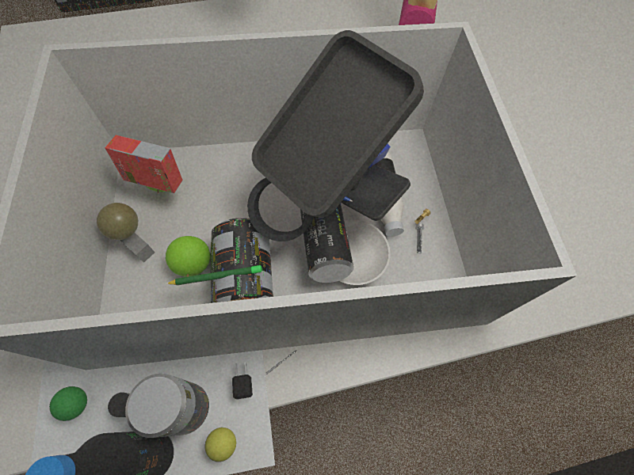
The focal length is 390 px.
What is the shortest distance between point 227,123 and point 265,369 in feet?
1.384

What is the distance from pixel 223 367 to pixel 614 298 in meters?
0.624

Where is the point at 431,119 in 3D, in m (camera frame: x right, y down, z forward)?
(0.211, -0.217, 0.712)

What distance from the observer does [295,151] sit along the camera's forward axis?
1.699 feet

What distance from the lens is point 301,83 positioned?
1.646 feet

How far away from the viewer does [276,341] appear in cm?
52.7

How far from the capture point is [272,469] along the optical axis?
1120 mm

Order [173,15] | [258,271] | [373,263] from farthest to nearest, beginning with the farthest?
[173,15]
[373,263]
[258,271]

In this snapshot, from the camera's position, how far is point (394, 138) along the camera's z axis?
2.452 feet

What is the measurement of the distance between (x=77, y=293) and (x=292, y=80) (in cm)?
44.6

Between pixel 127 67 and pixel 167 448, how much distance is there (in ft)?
1.732

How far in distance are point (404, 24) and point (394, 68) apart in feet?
1.020

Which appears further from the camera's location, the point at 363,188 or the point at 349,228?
the point at 349,228

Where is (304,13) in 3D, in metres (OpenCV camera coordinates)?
(-0.029, -0.527, 0.908)

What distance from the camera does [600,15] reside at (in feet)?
3.058

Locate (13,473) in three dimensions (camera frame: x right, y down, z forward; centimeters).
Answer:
(-39.3, 30.5, 49.9)

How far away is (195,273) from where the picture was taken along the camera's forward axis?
58.6 cm

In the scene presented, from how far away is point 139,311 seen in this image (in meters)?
0.372

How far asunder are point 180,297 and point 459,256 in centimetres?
45.6

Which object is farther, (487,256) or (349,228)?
(349,228)

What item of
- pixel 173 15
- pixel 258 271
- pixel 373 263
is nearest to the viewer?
pixel 258 271

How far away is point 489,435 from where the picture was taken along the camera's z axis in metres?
1.172
